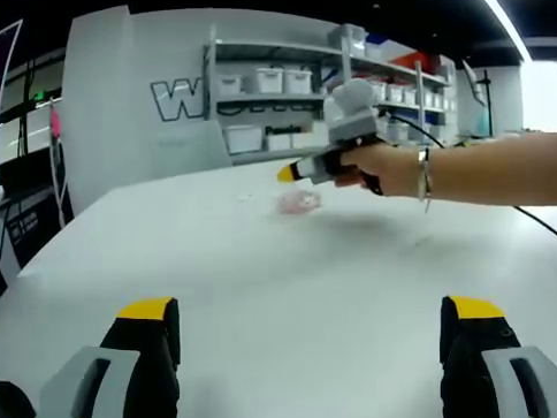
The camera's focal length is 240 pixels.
The camera is separated from the spot at column 280, row 37 by 114.1 inches.
Of the spot at column 366, row 173 and the spot at column 291, row 78, the one farther from the camera is the spot at column 291, row 78.
The camera's distance to the spot at column 315, row 342 comes out to 6.0 inches.
Between the spot at column 413, row 285 and the spot at column 404, row 384, the nearer to the camera turns out to be the spot at column 404, row 384.
As far as I can tell, the spot at column 191, row 82 is 104.0 inches from the camera.
